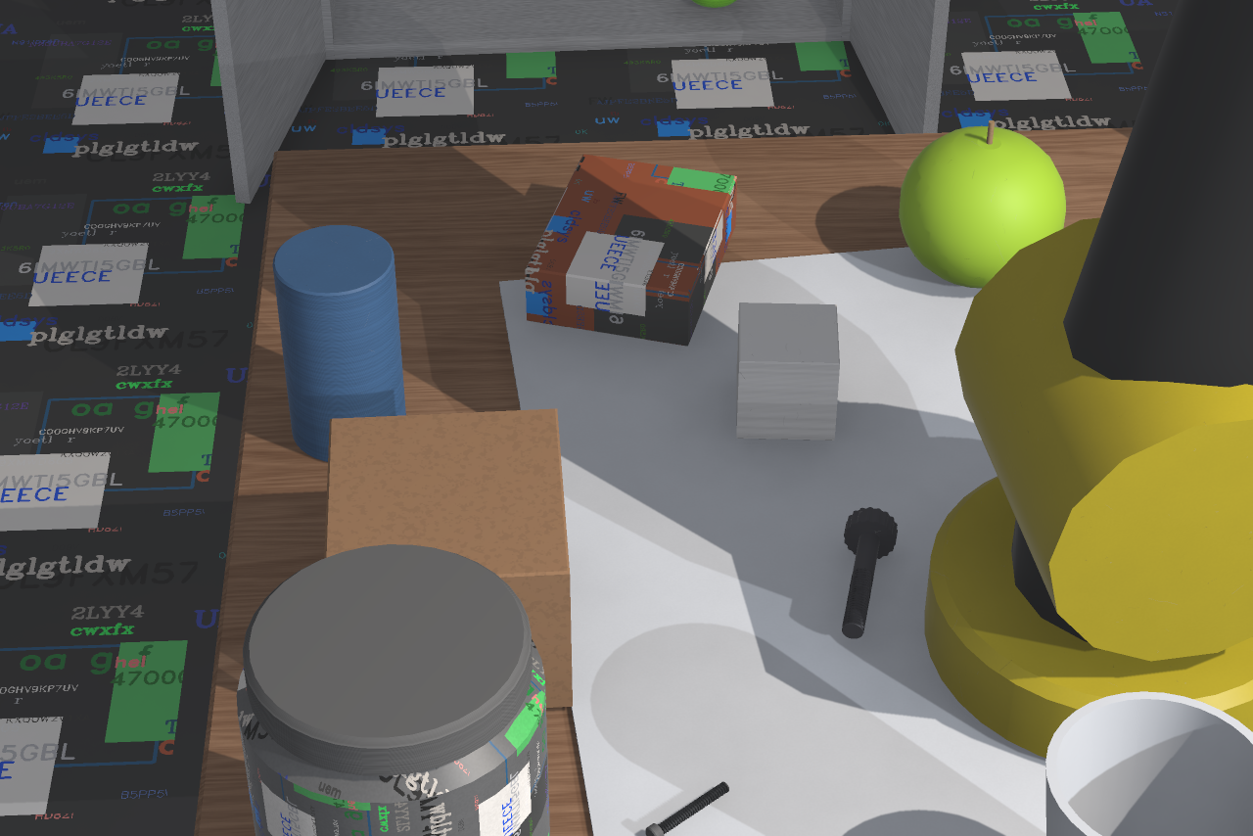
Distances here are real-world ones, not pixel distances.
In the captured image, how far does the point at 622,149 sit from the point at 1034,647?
389mm

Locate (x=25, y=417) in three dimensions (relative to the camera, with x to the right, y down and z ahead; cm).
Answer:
(-51.3, 0.0, 205.3)

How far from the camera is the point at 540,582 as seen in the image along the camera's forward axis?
0.792 metres

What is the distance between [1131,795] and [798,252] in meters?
0.369

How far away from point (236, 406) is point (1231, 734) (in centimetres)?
145.3

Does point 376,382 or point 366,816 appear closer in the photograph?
point 366,816

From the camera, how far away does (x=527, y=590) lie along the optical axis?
79.4cm

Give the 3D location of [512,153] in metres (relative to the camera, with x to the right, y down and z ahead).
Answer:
(-0.052, -0.122, 1.105)

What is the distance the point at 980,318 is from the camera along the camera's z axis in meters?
0.809

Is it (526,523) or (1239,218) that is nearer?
(1239,218)

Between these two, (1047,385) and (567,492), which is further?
(567,492)

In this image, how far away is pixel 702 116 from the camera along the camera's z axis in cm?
242.1

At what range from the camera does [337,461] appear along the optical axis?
2.734 feet

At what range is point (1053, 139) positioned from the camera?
111.4 cm

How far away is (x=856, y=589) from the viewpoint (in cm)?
85.8

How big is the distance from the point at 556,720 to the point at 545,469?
0.087 m

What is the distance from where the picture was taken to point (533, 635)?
0.807 meters
